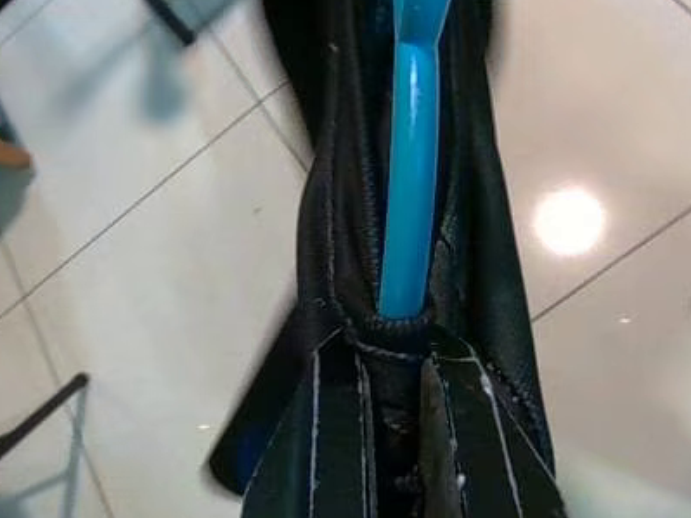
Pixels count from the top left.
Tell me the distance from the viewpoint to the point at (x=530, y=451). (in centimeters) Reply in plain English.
About 7.7 cm from the camera.
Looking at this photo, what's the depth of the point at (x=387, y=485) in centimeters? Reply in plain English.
8.4 cm from the camera.
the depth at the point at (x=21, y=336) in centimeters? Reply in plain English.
The camera is 115.8 cm from the point at (x=21, y=336).
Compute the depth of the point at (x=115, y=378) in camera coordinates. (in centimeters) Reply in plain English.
The point at (x=115, y=378) sits about 108.0 cm away.
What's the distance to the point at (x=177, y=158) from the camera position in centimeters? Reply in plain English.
Maybe 114.1 cm.
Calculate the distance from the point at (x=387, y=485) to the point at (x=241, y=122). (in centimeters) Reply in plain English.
Around 107.8 cm, point to point.
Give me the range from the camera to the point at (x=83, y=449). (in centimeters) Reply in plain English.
Depth: 106.6 cm.
